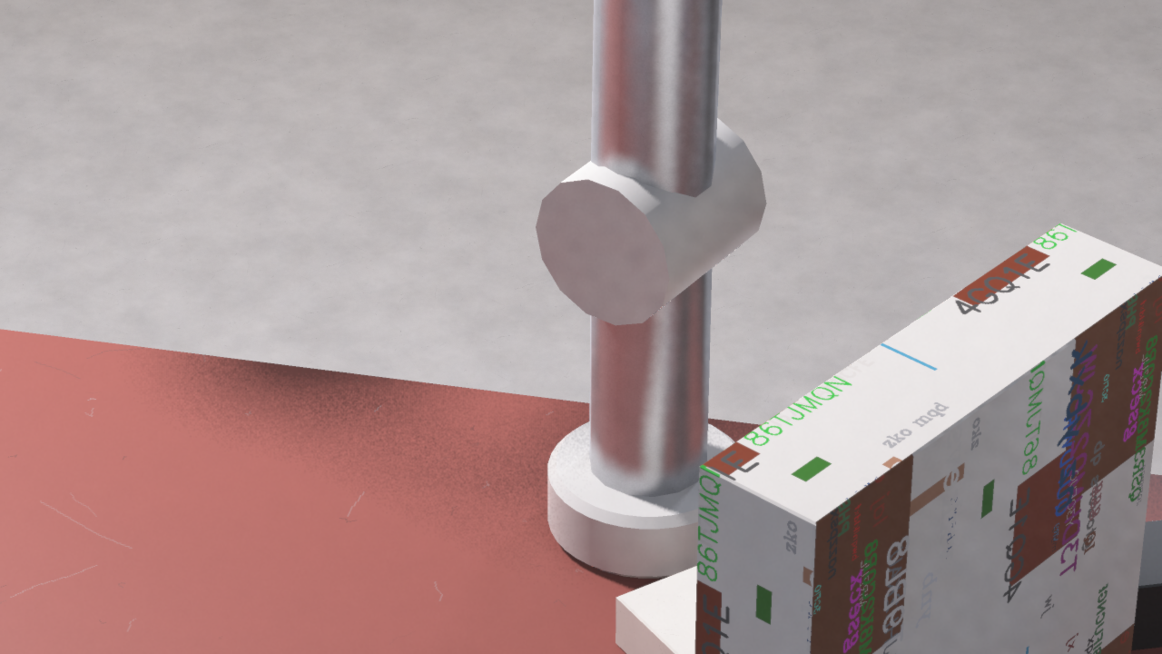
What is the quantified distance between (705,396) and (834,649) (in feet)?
1.37

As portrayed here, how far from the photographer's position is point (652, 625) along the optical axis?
1.58 meters

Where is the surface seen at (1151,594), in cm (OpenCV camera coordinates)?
(25.2, 11.8, 159.3)

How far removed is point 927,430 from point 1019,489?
7.3 centimetres

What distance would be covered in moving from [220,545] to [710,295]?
0.26m

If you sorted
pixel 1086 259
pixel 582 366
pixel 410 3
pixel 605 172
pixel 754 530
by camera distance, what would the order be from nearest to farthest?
1. pixel 754 530
2. pixel 1086 259
3. pixel 605 172
4. pixel 582 366
5. pixel 410 3

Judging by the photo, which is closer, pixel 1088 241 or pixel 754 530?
pixel 754 530

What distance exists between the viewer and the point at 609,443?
164.0cm

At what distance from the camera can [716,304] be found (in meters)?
3.58

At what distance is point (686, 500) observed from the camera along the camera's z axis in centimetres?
164.5

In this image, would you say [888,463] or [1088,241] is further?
[1088,241]

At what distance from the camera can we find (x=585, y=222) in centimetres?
156.8

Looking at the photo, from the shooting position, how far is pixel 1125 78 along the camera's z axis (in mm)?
3956

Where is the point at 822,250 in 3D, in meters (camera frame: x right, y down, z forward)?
(0.246, -0.078, 3.661)

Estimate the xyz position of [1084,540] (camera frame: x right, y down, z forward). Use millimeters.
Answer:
(188, 80, 1347)

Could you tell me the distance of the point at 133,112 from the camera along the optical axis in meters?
3.89

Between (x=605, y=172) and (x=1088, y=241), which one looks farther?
(x=605, y=172)

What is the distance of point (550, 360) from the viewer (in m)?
3.49

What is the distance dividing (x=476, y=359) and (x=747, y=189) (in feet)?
6.28

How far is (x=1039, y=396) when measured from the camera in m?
1.27

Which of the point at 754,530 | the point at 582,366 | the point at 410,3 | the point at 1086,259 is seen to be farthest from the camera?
the point at 410,3

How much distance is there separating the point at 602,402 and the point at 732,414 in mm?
1790

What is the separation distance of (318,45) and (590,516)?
2.42 meters
